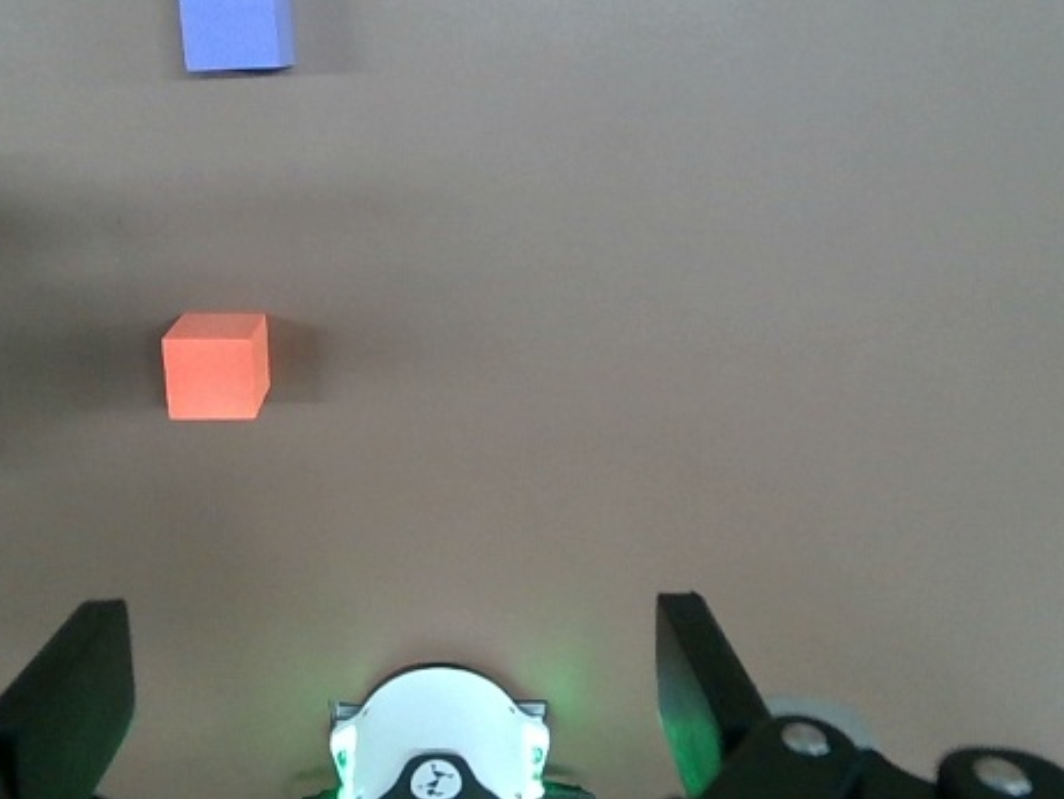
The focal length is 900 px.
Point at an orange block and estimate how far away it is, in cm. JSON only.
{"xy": [213, 352], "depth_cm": 62.0}
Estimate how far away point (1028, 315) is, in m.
0.668
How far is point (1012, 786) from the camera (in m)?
0.092
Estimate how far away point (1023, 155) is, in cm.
63.5
